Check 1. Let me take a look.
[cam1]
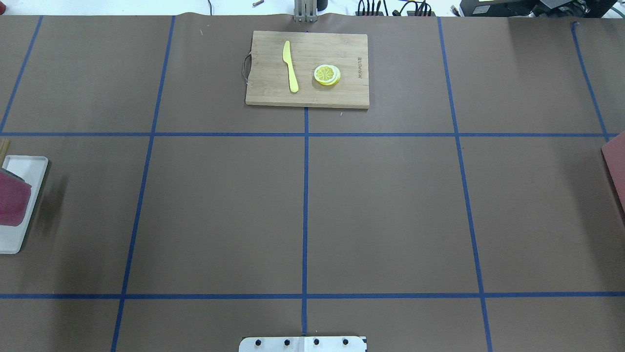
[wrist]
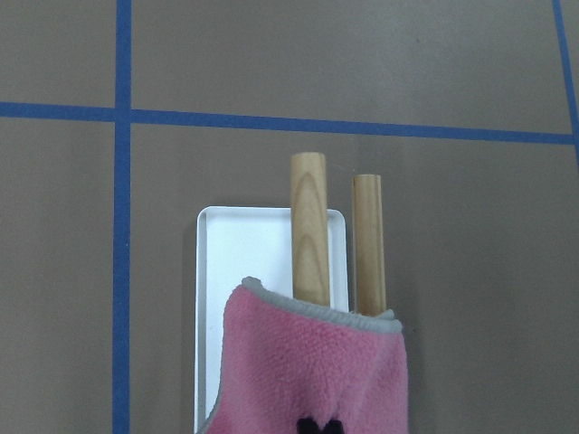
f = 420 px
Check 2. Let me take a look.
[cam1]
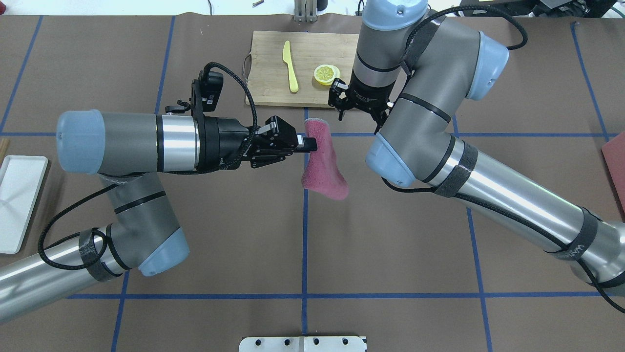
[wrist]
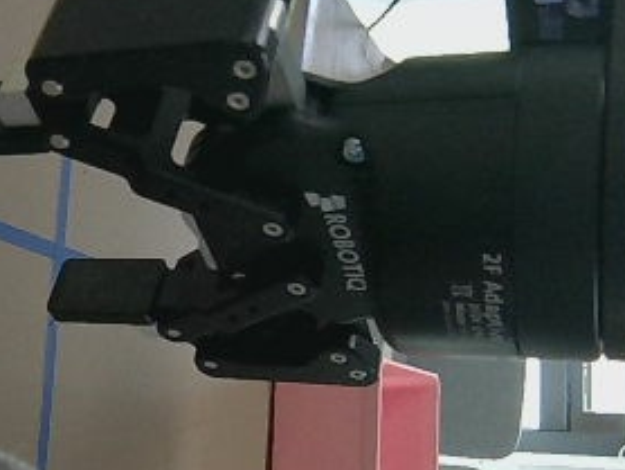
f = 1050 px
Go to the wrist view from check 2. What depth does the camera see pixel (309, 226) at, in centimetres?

23.7 centimetres.

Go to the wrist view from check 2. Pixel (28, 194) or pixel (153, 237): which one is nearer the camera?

Pixel (28, 194).

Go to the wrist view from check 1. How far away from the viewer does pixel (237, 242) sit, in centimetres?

29.2 centimetres.

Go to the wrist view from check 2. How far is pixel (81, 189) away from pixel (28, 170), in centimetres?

6.0 centimetres.

